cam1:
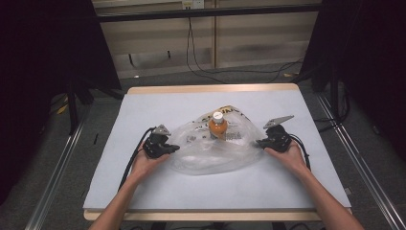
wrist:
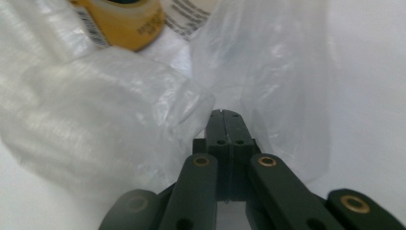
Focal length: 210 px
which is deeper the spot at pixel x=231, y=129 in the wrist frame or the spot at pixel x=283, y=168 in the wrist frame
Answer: The spot at pixel x=231, y=129 in the wrist frame
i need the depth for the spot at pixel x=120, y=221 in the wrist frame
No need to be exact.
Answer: 5 cm
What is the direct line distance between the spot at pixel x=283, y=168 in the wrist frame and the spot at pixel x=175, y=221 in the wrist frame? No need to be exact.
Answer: 4 cm
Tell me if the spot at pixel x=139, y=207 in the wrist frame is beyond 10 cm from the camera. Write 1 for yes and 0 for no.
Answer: 0
